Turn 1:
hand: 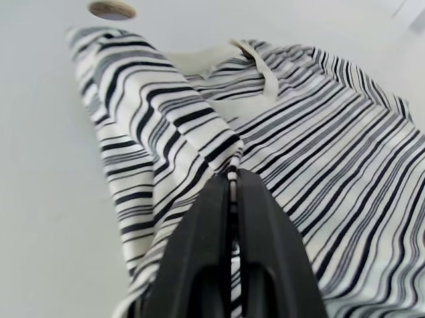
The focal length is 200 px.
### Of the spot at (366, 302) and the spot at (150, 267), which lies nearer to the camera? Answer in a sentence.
I'd say the spot at (150, 267).

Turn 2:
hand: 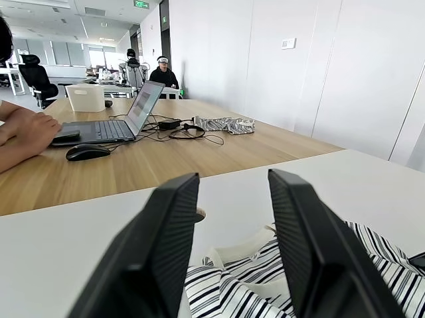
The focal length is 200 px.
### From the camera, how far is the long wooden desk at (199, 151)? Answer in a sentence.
Its depth is about 692 millimeters.

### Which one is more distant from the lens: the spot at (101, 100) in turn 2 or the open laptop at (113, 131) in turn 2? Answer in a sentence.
It's the spot at (101, 100) in turn 2.

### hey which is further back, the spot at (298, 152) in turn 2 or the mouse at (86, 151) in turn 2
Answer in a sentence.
It's the spot at (298, 152) in turn 2.

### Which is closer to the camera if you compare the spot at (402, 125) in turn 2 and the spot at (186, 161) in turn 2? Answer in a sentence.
It's the spot at (186, 161) in turn 2.

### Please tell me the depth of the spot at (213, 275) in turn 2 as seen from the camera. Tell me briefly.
Close to 244 millimeters.

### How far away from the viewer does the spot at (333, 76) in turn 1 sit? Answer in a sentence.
The depth is 266 millimeters.

